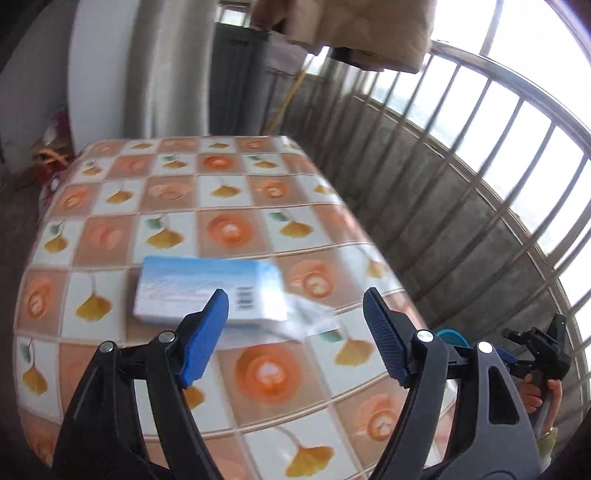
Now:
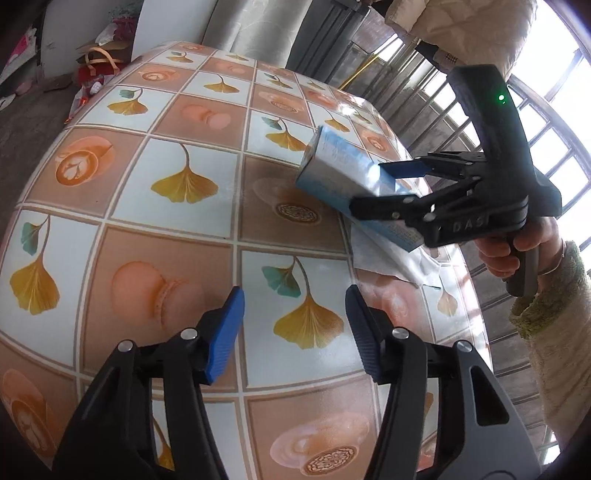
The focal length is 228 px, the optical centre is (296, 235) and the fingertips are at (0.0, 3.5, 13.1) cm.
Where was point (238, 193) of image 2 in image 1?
[124, 305]
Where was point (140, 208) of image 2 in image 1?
[73, 329]
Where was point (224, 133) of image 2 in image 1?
[116, 251]
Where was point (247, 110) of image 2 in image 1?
[135, 217]
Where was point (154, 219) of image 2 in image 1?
[81, 334]
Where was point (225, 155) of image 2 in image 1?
[115, 273]
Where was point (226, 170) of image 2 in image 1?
[117, 286]
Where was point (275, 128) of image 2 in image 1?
[156, 228]
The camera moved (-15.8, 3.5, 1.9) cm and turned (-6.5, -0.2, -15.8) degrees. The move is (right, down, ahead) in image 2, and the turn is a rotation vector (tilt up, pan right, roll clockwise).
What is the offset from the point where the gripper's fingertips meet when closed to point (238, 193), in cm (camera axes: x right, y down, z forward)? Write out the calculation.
Match in image 1: (124, 305)
Lens distortion: too large to triangulate
Depth by eye ~ 17.7 cm
Right of the camera ~ -4.7 cm
Down from the camera ~ -3.4 cm
From the fingertips = (right, down, depth) - fingertips = (-4.7, -3.4, 17.7) - (0.0, 3.5, 13.1) = (-4.7, -6.9, 4.6) cm
Is that point where the fingertips would close? no
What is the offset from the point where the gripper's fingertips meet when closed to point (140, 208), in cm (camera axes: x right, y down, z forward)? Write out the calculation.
Match in image 1: (73, 329)
Lens distortion: too large to triangulate
Depth by eye ~ 13.0 cm
Right of the camera ~ -10.8 cm
Down from the camera ~ -1.8 cm
From the fingertips = (right, down, depth) - fingertips = (-10.8, -1.8, 13.0) - (0.0, 3.5, 13.1) = (-10.8, -5.3, -0.1) cm
Is that point where the fingertips would close? no
